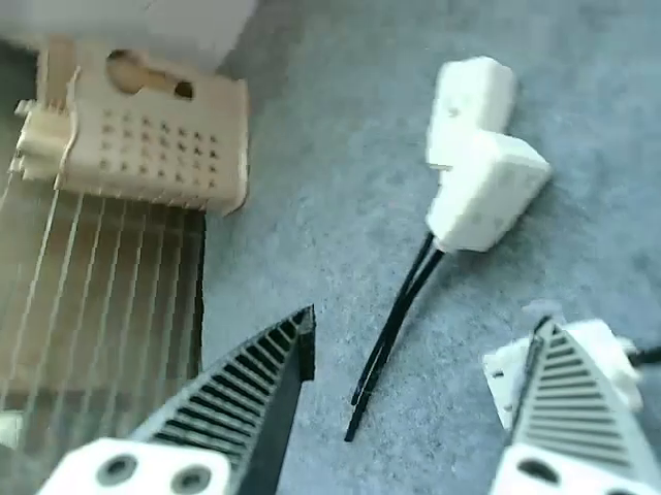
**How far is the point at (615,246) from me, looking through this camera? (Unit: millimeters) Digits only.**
162

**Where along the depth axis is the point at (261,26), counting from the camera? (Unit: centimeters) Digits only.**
46.3

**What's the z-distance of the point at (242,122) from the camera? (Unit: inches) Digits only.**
18.7

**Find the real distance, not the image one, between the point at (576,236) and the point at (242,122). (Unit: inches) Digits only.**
14.7

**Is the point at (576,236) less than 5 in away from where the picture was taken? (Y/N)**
N

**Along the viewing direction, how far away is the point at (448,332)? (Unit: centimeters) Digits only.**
21.8

